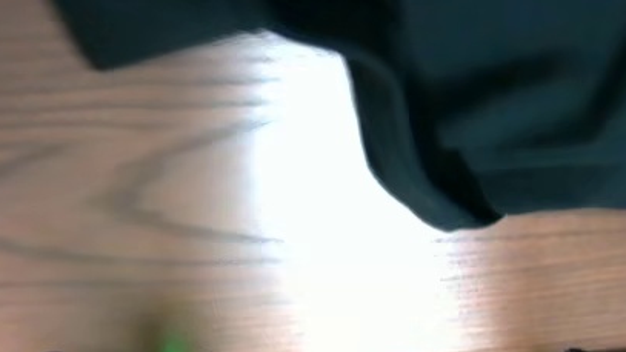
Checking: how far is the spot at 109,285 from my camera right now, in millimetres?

264 mm

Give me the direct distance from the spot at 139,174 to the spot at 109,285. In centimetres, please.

7.5 cm

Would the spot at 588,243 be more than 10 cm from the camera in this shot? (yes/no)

Yes

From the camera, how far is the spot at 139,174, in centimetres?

22.7 cm

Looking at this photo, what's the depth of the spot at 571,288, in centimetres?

28.2 cm

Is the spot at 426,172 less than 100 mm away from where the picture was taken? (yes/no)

No

